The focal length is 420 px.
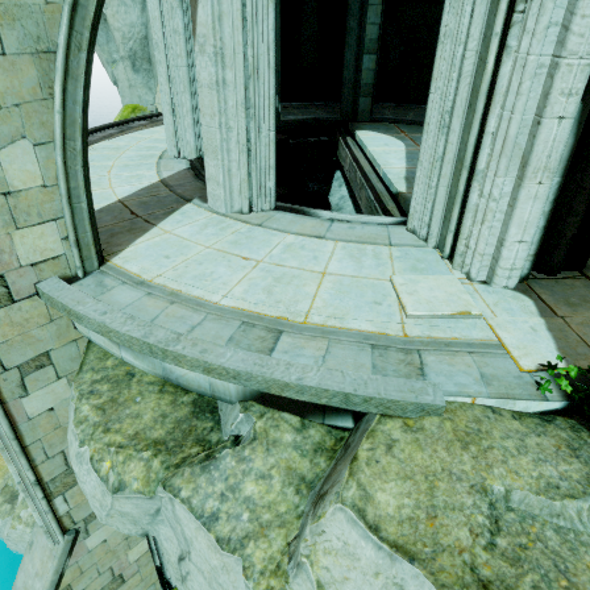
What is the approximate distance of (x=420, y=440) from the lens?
3328mm

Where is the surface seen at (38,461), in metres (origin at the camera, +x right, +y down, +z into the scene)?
(-3.52, 2.28, 5.75)

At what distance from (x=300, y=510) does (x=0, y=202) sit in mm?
4131

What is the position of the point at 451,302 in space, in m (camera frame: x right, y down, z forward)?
(1.68, 0.07, 4.65)

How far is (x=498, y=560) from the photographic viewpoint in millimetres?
2662

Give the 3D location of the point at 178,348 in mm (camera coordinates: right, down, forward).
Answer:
(-1080, 485, 3867)

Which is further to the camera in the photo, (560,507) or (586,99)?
(586,99)

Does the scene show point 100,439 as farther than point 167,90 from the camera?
No

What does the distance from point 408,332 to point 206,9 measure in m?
4.76

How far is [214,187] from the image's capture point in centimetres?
665

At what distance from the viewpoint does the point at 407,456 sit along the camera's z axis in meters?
3.25

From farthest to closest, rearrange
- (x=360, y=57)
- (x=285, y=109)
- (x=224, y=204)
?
(x=285, y=109) → (x=360, y=57) → (x=224, y=204)

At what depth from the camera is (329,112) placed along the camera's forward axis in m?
14.6

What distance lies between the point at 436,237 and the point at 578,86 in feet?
7.69

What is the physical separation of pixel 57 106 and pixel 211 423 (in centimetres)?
361

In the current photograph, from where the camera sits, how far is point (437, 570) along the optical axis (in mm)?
2618

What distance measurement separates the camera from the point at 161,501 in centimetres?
384

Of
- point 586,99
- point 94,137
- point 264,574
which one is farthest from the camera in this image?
point 94,137

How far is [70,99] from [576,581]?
5.65m

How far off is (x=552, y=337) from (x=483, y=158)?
1.99 m

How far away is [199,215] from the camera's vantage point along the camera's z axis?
672 cm

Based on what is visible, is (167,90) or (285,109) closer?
(167,90)

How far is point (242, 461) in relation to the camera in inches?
149
